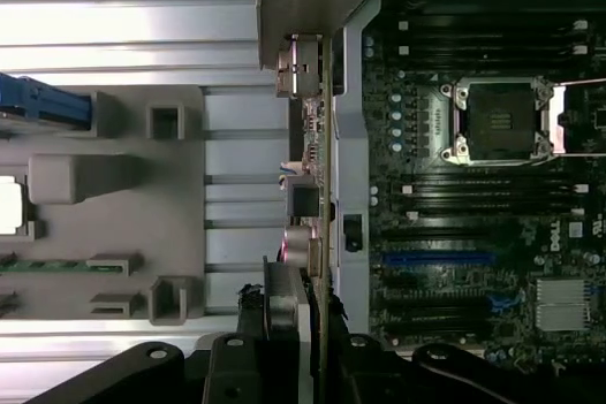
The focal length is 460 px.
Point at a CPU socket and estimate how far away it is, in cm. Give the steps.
Pixel: (498, 113)
Edge pixels: (452, 121), (547, 121)
Apparent size = 547 - 452 = 95 px
Real size ≈ 8.1 cm
Distance = focal length × real size / apparent size = 460 × 8.1 / 95 = 39.2 cm
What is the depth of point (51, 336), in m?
0.408
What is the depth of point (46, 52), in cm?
40.2
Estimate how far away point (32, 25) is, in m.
0.402
